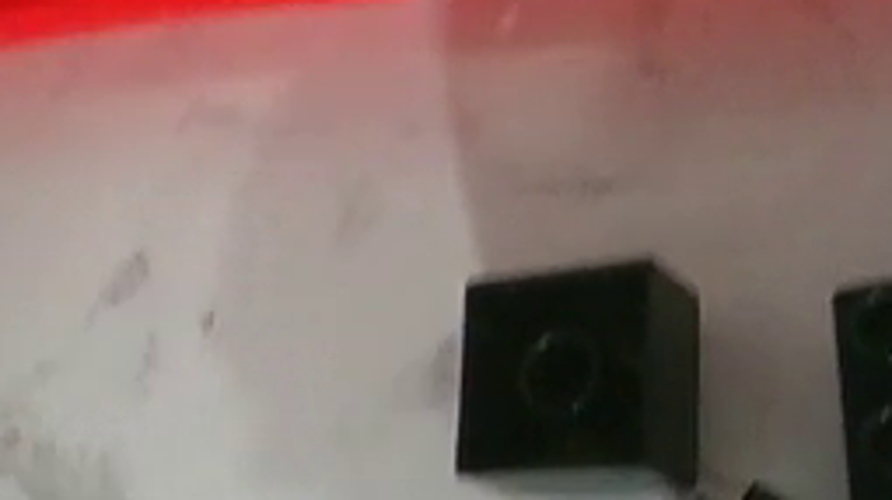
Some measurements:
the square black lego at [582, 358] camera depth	20.5 centimetres
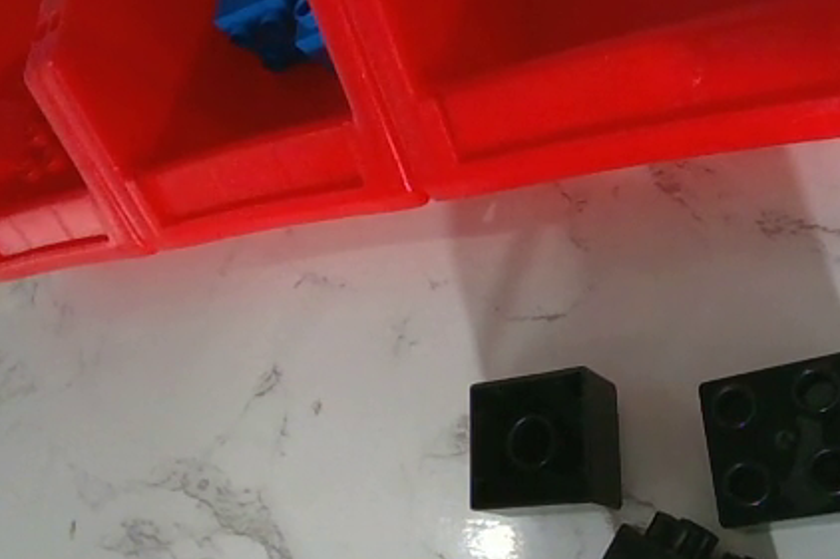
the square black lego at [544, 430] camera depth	18.5 centimetres
